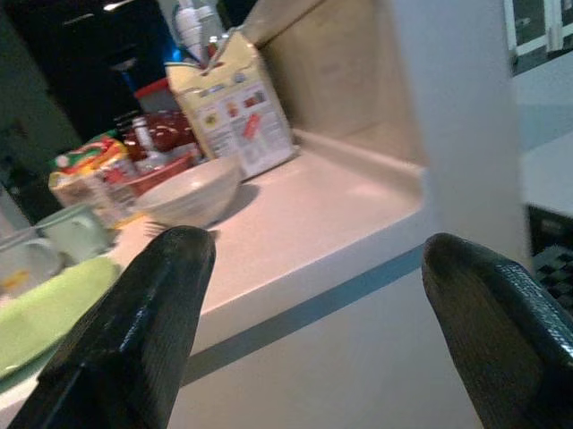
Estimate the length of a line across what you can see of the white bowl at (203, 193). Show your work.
Physical size ~ 12.4 cm
Opposite edges: (152, 217), (240, 177)
Apparent size = sqrt((240 - 152)**2 + (217 - 177)**2) = 97 px
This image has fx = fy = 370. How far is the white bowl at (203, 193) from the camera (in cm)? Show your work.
Distance = focal length * physical size / apparent size = 370 * 12.4 / 97 = 47.3 cm
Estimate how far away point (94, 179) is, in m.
0.631
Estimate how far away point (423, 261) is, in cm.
10.1
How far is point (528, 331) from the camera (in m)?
0.060
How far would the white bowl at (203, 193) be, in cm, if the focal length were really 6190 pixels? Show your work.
Distance = focal length * physical size / apparent size = 6190 * 12.4 / 97 = 791.3 cm
